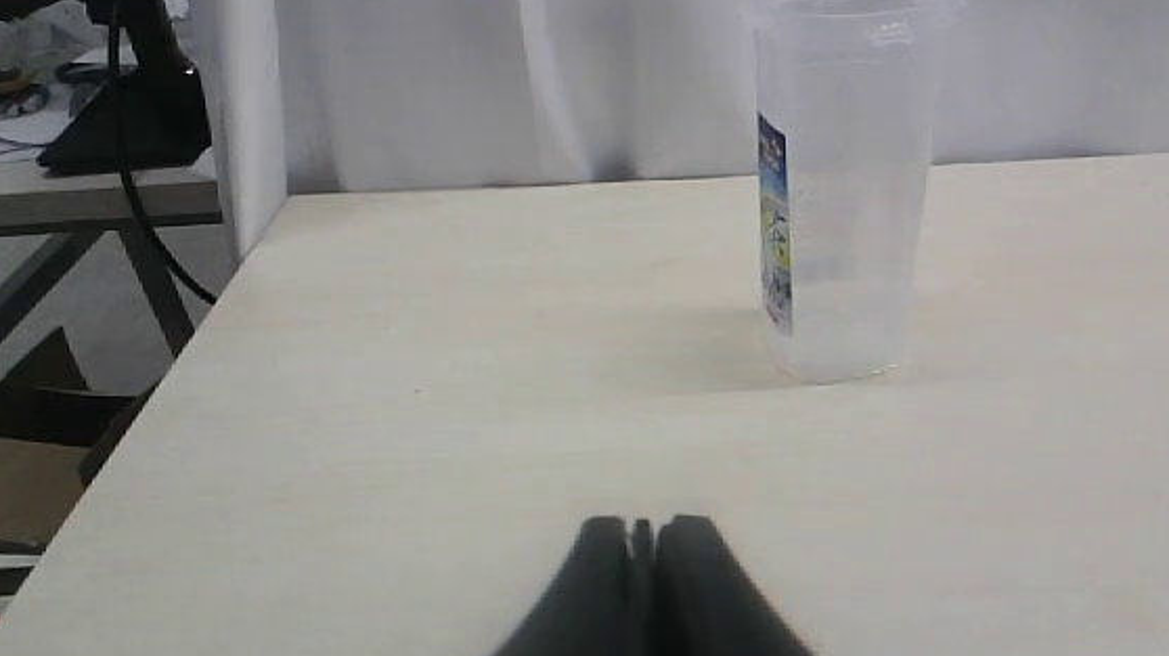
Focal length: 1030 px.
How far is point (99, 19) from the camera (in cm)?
101.1
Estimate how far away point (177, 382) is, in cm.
50.5
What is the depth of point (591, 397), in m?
0.475
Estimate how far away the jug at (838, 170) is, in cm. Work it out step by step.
Physical size: about 7.2 cm
Edges: (755, 156), (925, 185)
Size in pixels = sqrt((925 - 755)^2 + (185 - 156)^2) = 172 px
Distance from the camera = focal length * physical size / size in pixels = 1030 * 7.2 / 172 = 43.1 cm
